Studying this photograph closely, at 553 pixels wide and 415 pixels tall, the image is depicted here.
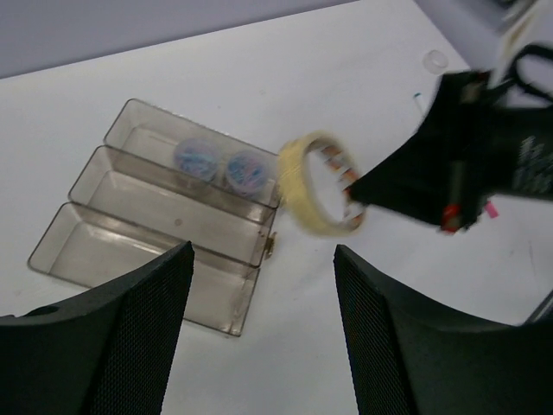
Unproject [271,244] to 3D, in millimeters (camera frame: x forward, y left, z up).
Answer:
(425, 5, -43)

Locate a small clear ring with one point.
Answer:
(434, 59)

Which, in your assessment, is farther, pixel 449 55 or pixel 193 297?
pixel 449 55

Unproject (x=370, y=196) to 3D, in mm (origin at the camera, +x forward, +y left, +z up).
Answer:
(260, -73, 10)

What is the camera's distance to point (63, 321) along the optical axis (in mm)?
66

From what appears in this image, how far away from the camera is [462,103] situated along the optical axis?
0.630 ft

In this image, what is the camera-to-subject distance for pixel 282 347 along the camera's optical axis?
42.6 cm

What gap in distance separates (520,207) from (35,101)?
2.742 feet

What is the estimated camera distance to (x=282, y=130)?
55.3 cm

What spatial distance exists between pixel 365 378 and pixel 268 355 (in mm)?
348

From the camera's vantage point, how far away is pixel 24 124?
43.6cm

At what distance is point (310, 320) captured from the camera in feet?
1.477

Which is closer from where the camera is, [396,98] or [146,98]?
[146,98]

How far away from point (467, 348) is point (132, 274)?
0.094 meters

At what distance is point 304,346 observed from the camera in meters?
0.435

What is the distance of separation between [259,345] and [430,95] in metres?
0.599

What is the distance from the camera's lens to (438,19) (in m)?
0.811
